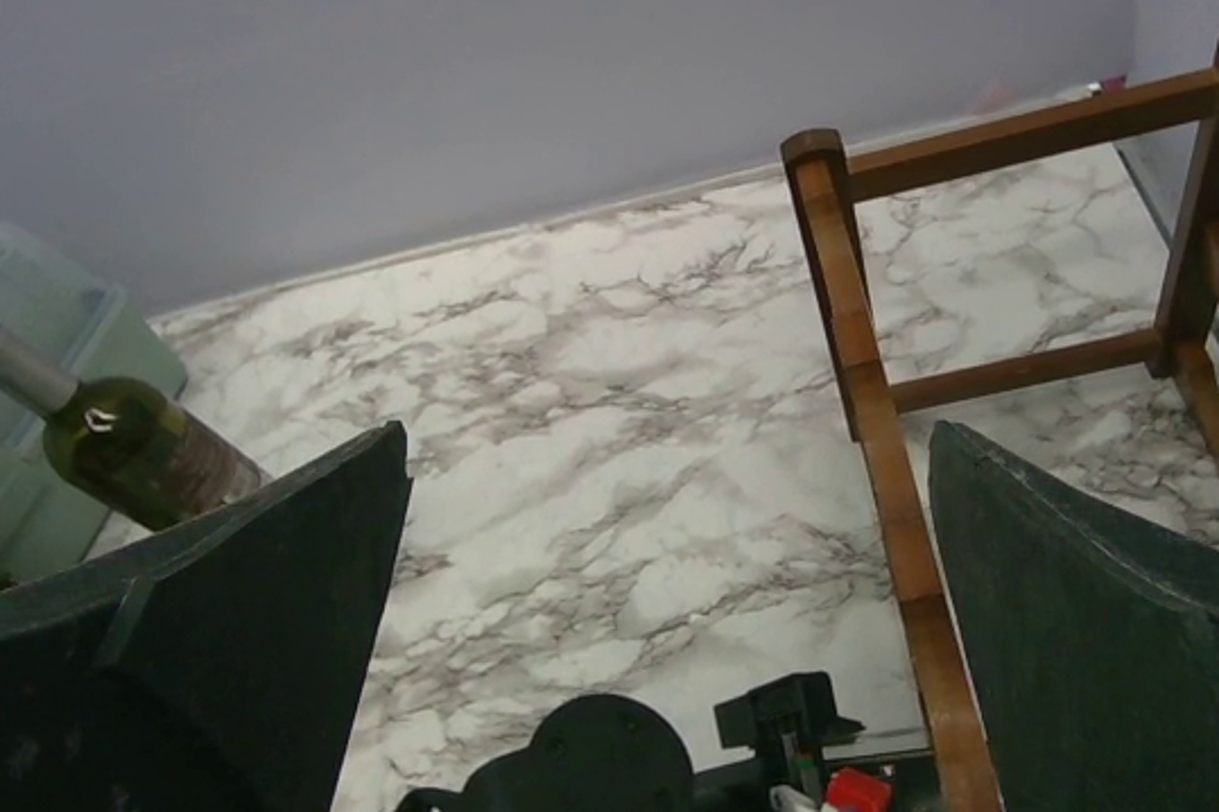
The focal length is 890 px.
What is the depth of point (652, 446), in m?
0.662
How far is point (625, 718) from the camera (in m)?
0.298
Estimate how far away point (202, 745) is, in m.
0.088
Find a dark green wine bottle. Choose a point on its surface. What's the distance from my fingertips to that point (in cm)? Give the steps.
Where the fingertips would meet: at (664, 446), depth: about 14.9 cm
Dark green wine bottle: at (120, 442), depth: about 53.6 cm
Forward = object depth - fingertip depth = 53.6 - 14.9 = 38.7 cm
Right of the fingertips: about -34.8 cm
Down from the fingertips: about 4.9 cm
Total distance = sqrt(forward^2 + right^2 + down^2) = sqrt(38.7^2 + (-34.8)^2 + 4.9^2) = 52.3 cm
